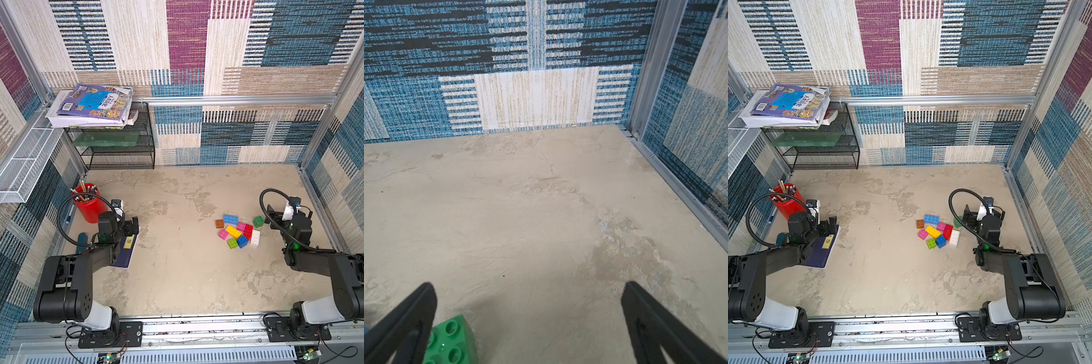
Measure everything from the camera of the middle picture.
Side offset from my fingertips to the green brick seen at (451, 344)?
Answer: Estimate: 5.4 cm to the left.
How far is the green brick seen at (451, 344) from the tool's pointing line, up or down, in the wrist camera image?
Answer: Approximately 6.9 cm down.
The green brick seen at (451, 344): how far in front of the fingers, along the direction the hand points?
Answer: 1.6 cm.
